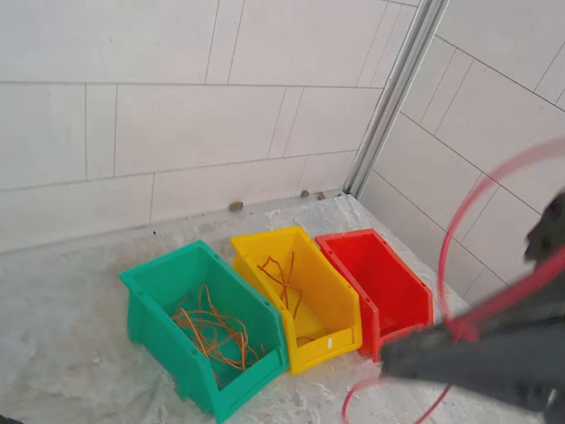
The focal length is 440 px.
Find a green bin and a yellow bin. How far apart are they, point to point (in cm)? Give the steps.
Green bin: at (172, 277), depth ≈ 53.6 cm
Yellow bin: at (287, 246), depth ≈ 63.4 cm
Offset across the image ≈ 14.4 cm
Depth offset = 63.4 − 53.6 = 9.8 cm
Total distance = √(offset across the image² + depth offset²) = √(14.4² + 9.8²) = 17.4 cm
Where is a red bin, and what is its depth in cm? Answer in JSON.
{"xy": [398, 310], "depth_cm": 65.9}
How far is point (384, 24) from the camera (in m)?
0.72
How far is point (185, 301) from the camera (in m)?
0.57
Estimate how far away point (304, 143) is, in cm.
79.3
